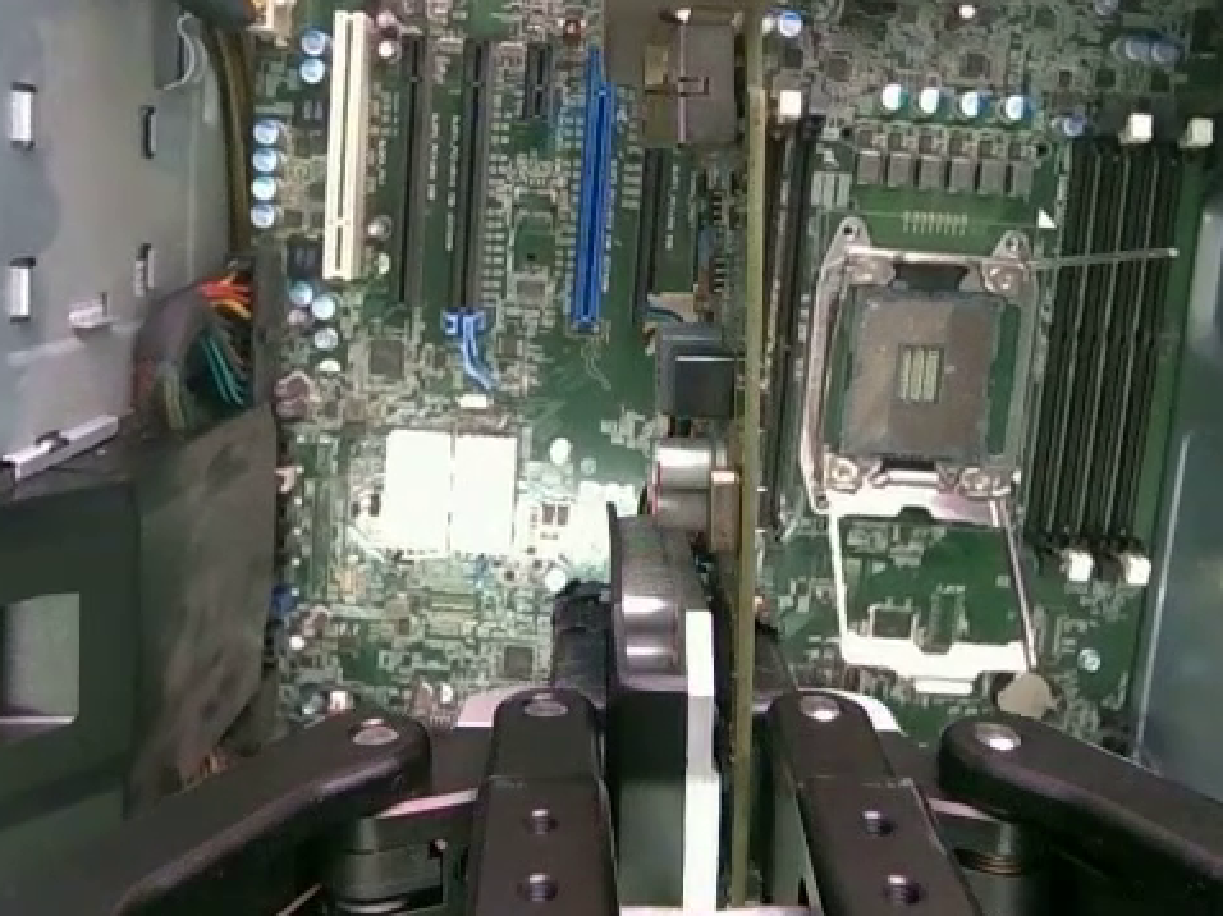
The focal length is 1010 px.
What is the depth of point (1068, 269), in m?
0.339
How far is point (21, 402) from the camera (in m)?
0.225
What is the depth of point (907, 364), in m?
0.344
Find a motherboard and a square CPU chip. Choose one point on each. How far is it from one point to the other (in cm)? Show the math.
Motherboard: pixel (495, 257), depth ≈ 33.9 cm
Square CPU chip: pixel (922, 346), depth ≈ 34.3 cm
Offset across the image ≈ 14.8 cm
Depth offset = 34.3 - 33.9 = 0.4 cm
Straight-line distance = sqrt(offset across the image^2 + depth offset^2) = sqrt(14.8^2 + 0.4^2) = 14.8 cm
